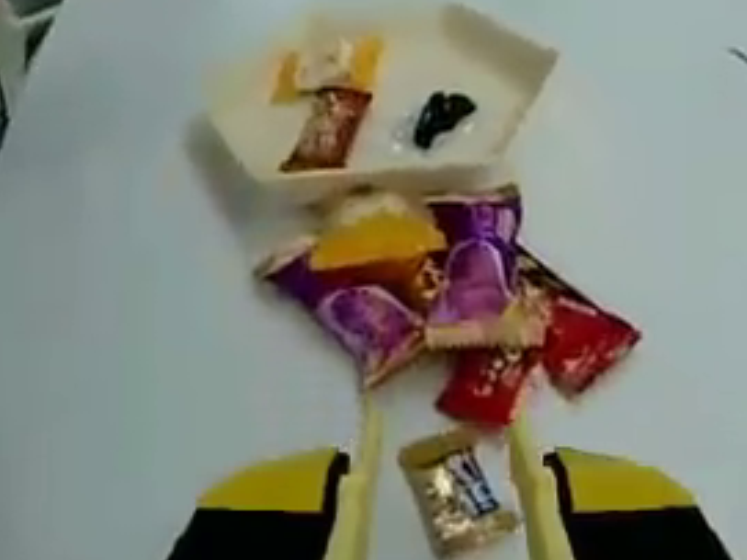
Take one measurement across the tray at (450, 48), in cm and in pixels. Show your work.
Real size ≈ 20.6 cm
Edge pixels: (210, 117), (542, 86)
Size in pixels = sqrt((542 - 210)^2 + (117 - 86)^2) = 333 px
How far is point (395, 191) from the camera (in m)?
0.265
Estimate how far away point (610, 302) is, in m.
0.244
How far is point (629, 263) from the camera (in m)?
0.261
